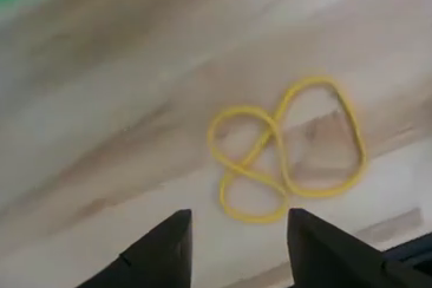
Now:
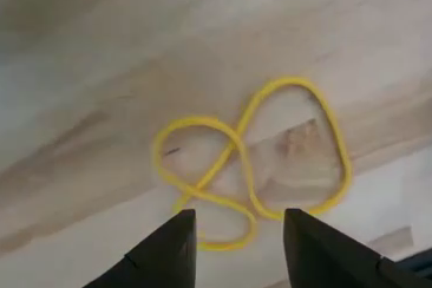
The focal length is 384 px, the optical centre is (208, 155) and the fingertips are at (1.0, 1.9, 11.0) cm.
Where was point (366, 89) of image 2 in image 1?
[378, 87]
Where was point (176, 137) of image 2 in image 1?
[226, 124]
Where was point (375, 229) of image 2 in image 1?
[387, 210]
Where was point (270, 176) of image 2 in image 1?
[300, 158]
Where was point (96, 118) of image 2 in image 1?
[163, 109]
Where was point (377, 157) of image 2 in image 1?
[388, 144]
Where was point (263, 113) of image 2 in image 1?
[295, 105]
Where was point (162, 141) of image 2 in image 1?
[216, 126]
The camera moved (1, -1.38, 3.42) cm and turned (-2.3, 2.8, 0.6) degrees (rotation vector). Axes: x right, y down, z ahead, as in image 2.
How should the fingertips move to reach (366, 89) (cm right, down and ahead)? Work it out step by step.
In image 1: (378, 87)
Lens distortion: small
Corrected for the turn = (378, 87) rotated by (2.3, -2.8, -0.6) degrees = (356, 71)
Parallax in y = 71 - 89 = -18 px
Pixels from centre = 71 - 155 = -84 px
Depth = (focal length * move down - pixels from centre * move ahead) / parallax = (384 * (-1.38) - (-84) * 3.42) / (-18) = (-529.92 - (-287.28)) / (-18) = -242.64 / (-18) = 13.5 cm
Right of the camera = (x - centre x) * depth / focal length = (366 - 208) * 13.5 / 384 = 5.6 cm
Down from the camera = (y - centre y) * depth / focal length = (89 - 155) * 13.5 / 384 = -2.3 cm
Offset = (right, down, depth) - fingertips = (5.6, -2.3, 13.5) - (1.0, 1.9, 11.0) = (4.6, -4.2, 2.5) cm
Would the fingertips close on that exact spot? no
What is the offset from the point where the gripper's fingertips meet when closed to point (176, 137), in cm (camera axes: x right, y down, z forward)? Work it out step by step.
In image 1: (226, 124)
Lens distortion: small
Corrected for the turn = (226, 124) rotated by (2.3, -2.8, -0.6) degrees = (207, 108)
Parallax in x = 207 - 176 = 31 px
Pixels from centre = 207 - 208 = -1 px
Depth = (focal length * move right - pixels from centre * move ahead) / parallax = (384 * 1 - (-1) * 3.42) / 31 = (384 - (-3.42)) / 31 = 387.42 / 31 = 12.5 cm
Right of the camera = (x - centre x) * depth / focal length = (176 - 208) * 12.5 / 384 = -1.0 cm
Down from the camera = (y - centre y) * depth / focal length = (137 - 155) * 12.5 / 384 = -0.6 cm
Offset = (right, down, depth) - fingertips = (-1.0, -0.6, 12.5) - (1.0, 1.9, 11.0) = (-2.0, -2.5, 1.5) cm
Would the fingertips close on that exact spot? no
